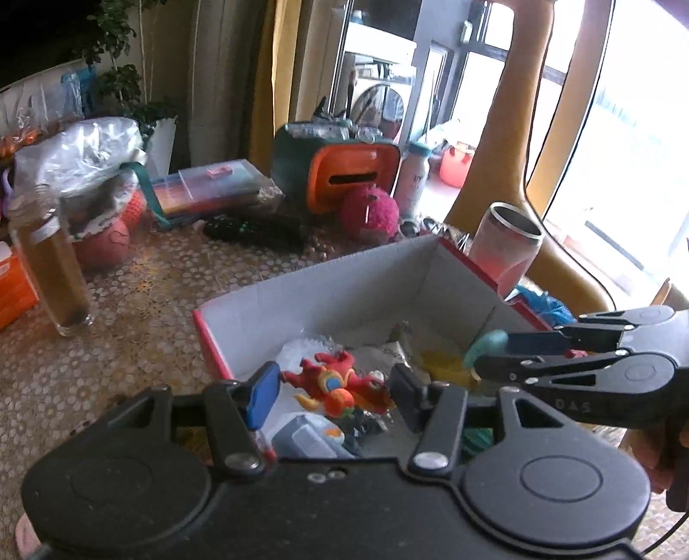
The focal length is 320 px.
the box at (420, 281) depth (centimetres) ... 40.8
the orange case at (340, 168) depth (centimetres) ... 50.1
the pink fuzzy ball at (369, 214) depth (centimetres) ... 49.0
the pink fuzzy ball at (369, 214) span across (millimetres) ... 96
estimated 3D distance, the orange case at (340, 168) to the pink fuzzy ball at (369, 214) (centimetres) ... 9.5
